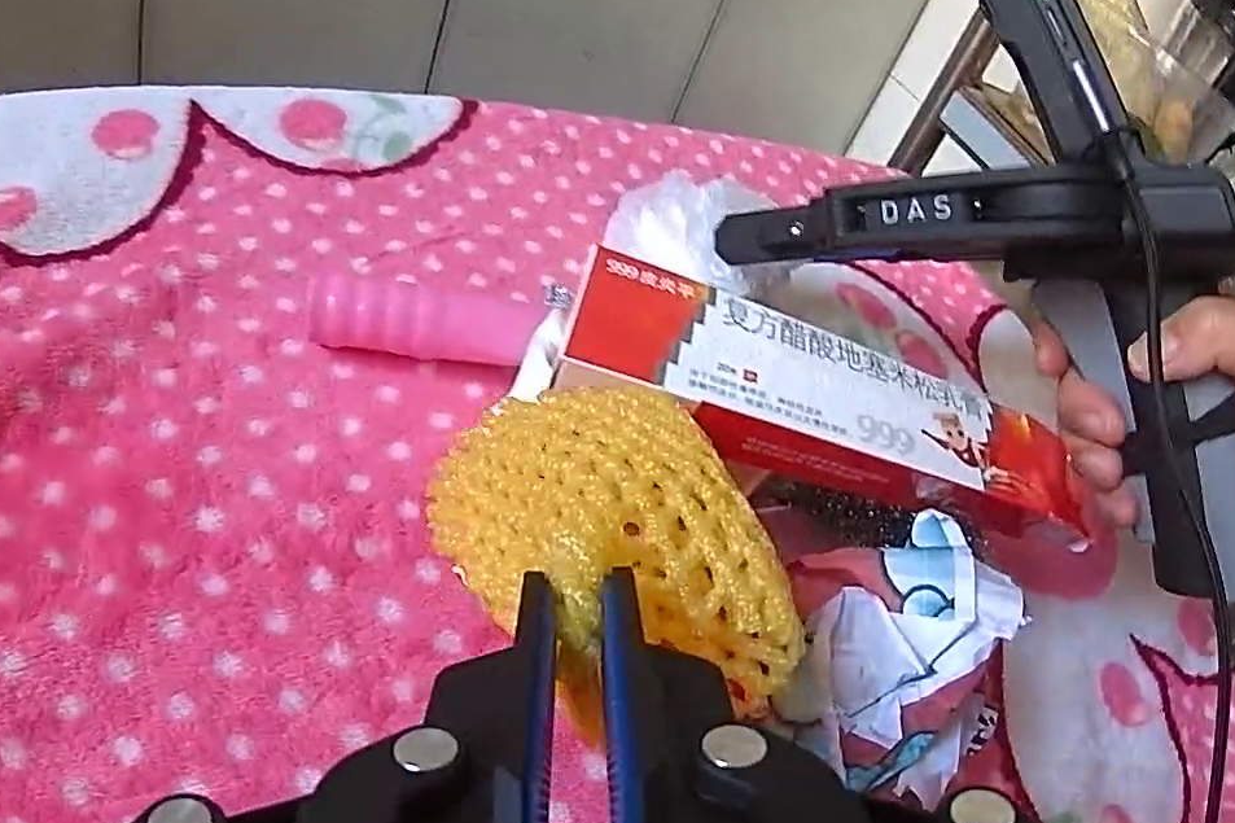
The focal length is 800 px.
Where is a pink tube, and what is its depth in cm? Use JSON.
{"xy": [412, 323], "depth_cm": 24.0}
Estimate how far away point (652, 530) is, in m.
0.129
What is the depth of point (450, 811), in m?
0.073
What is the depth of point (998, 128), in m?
0.636
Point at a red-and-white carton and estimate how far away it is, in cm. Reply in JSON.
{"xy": [795, 385], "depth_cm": 18.9}
